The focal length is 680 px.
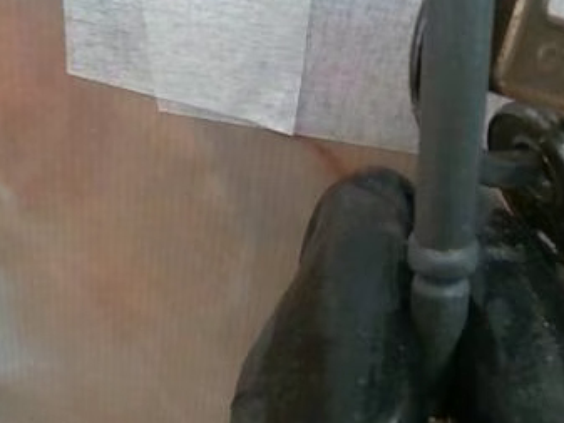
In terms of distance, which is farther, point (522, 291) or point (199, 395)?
point (199, 395)

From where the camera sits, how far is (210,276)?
0.161 meters

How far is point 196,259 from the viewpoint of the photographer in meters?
0.159

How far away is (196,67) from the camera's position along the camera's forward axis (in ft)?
0.450

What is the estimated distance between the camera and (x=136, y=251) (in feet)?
0.533

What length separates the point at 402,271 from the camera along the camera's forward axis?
0.216 feet

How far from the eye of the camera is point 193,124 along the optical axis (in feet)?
0.468

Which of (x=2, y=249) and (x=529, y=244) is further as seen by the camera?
(x=2, y=249)

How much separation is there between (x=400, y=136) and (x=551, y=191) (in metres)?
0.039

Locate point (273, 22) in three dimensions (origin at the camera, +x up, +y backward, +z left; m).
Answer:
(0.037, -0.129, 0.002)

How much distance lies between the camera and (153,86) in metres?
0.142

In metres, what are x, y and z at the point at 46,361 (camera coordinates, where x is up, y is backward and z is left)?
(-0.038, -0.184, 0.060)

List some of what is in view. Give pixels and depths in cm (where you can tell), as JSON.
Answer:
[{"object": "thin grey cord", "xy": [451, 20]}, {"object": "brass key", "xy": [558, 50], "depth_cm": 7.0}]

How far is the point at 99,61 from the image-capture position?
14.1cm

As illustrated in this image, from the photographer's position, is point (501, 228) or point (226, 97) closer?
point (501, 228)

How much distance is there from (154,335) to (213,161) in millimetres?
53

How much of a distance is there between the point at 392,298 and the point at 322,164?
0.057m

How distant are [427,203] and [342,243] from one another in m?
0.011
